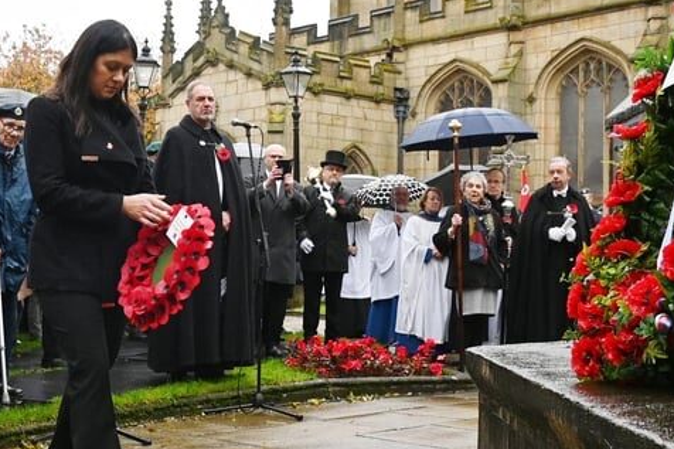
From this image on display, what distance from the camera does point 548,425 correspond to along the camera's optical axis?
13.6 ft

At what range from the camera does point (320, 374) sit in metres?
10.2

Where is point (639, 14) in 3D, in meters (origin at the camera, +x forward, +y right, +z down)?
(30.34, 8.12, -5.63)

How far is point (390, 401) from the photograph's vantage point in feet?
31.1

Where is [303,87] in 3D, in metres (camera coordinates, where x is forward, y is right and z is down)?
(20.07, -0.58, -2.40)

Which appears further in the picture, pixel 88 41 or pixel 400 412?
pixel 400 412

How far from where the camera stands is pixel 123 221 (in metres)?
4.73

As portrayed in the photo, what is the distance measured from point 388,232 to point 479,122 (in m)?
1.98

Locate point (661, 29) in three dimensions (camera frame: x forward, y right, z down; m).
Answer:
(29.62, 8.53, -5.13)

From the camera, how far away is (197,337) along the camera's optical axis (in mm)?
9172

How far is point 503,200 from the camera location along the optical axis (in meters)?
12.7

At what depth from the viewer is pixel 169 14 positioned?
45366 millimetres

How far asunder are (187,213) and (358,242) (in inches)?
415

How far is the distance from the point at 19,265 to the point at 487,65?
86.6 feet

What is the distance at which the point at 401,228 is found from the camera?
14.5 metres

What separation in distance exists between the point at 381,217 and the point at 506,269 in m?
2.62

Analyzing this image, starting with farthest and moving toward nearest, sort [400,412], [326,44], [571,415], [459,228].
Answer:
[326,44]
[459,228]
[400,412]
[571,415]

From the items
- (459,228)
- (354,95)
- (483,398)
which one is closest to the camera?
(483,398)

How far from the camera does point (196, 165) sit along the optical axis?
29.6 feet

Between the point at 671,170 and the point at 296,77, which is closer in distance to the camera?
the point at 671,170

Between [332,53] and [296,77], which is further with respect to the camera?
[332,53]

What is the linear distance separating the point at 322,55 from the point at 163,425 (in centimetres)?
2757

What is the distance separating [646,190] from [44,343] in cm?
659
